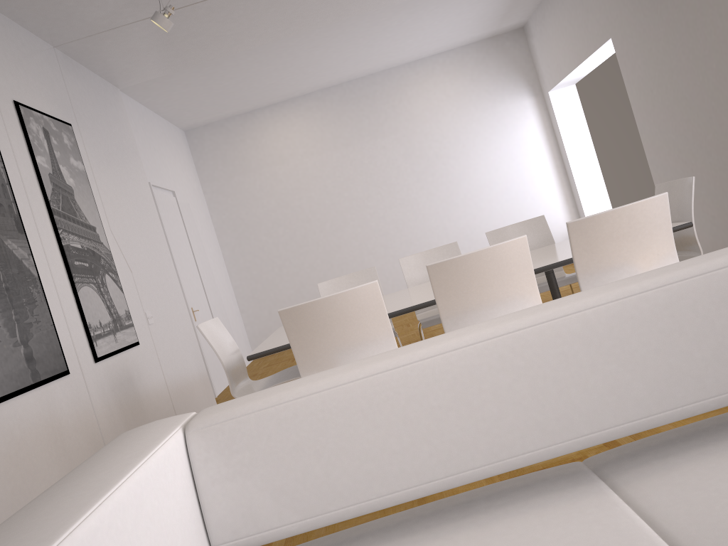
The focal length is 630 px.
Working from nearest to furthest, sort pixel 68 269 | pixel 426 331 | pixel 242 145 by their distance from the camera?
pixel 68 269 → pixel 426 331 → pixel 242 145

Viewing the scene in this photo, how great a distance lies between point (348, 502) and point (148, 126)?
23.4 ft

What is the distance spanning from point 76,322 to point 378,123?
6.09 metres

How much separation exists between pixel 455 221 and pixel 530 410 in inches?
322

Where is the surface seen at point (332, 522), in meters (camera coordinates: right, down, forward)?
(-0.06, 0.49, 1.18)

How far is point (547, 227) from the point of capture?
4836 millimetres

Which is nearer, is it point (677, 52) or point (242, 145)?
point (677, 52)

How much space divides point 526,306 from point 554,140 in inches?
272

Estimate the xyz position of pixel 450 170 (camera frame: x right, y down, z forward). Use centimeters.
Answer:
(127, -130, 924)

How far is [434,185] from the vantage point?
30.3 ft

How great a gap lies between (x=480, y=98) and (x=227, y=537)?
876cm

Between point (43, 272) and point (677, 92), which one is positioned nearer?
point (43, 272)

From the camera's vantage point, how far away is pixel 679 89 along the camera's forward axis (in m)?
5.69

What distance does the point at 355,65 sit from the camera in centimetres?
856

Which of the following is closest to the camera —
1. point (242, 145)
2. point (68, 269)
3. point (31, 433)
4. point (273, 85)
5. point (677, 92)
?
point (31, 433)

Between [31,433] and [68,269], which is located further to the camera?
[68,269]

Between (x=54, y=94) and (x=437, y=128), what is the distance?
223 inches

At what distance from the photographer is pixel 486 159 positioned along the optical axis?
923 centimetres

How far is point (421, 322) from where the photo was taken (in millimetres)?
4401

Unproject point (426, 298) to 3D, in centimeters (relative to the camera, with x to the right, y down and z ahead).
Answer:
(34, 21, 343)

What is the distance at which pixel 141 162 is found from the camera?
6.31 m

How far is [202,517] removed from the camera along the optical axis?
46.8 inches

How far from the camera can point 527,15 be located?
8.65m
